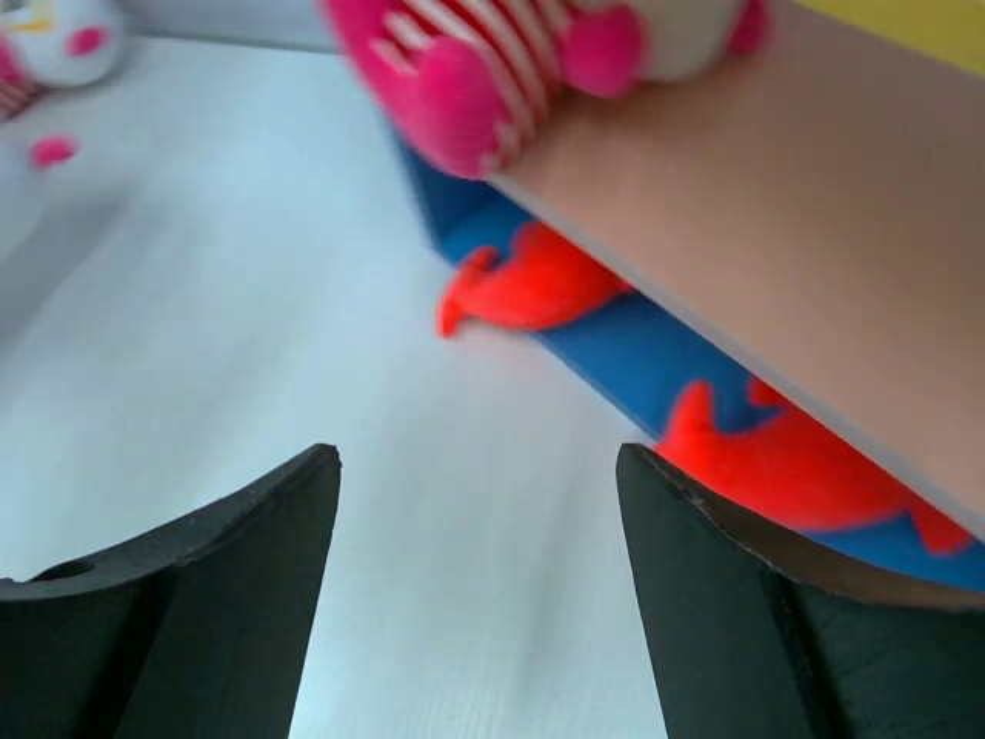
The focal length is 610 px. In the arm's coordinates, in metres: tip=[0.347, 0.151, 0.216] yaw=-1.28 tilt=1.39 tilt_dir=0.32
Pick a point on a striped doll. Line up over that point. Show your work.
Striped doll: pixel (467, 76)
Going straight down, the gripper lands at: (537, 597)
Offset right in the image ≈ -0.005 m
Offset up in the image ≈ 0.148 m
Image right, in the arm's axes = (cos(yaw), sin(yaw)) = (cos(-1.28), sin(-1.28)) = (0.287, -0.958)
Image up, in the arm's axes = (-sin(yaw), cos(yaw)) = (0.958, 0.287)
Move = offset right * image right + offset up * image up = -0.005 * (0.287, -0.958) + 0.148 * (0.958, 0.287) = (0.140, 0.047) m
New position = tip + move = (0.347, 0.151) + (0.140, 0.047) = (0.487, 0.198) m
Distance to move = sqrt(0.140^2 + 0.047^2) = 0.148 m
Already lined up (within 0.02 m)? 0.148 >= 0.02, so no
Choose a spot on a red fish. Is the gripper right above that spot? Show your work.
Red fish: pixel (548, 285)
Going straight down, the gripper lands at: (537, 597)
Offset right in the image ≈ 0.017 m
Offset up in the image ≈ 0.161 m
Image right, in the arm's axes = (cos(yaw), sin(yaw)) = (cos(-1.28), sin(-1.28)) = (0.287, -0.958)
Image up, in the arm's axes = (-sin(yaw), cos(yaw)) = (0.958, 0.287)
Move = offset right * image right + offset up * image up = 0.017 * (0.287, -0.958) + 0.161 * (0.958, 0.287) = (0.159, 0.030) m
New position = tip + move = (0.347, 0.151) + (0.159, 0.030) = (0.506, 0.181) m
Distance to move = sqrt(0.159^2 + 0.030^2) = 0.162 m
Lined up (within 0.02 m)? 0.162 >= 0.02, so no
